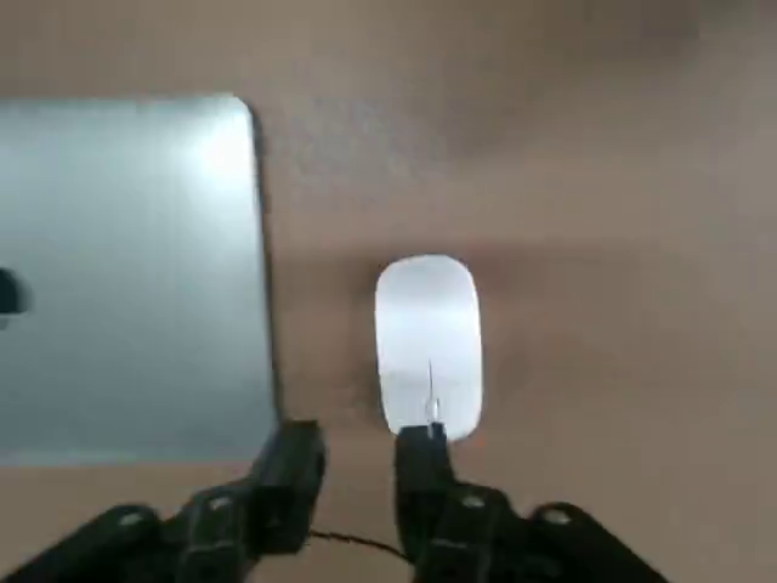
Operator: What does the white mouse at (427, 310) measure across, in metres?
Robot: Just about 0.057 m.
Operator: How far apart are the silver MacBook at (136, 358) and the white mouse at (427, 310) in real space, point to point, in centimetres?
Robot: The distance is about 17.2 cm.
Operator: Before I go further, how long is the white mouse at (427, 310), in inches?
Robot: Roughly 3.7 in.
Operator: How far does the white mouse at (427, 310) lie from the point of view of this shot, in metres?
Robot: About 0.259 m.
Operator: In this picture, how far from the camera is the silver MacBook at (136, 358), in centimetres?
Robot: It's roughly 27.3 cm from the lens.
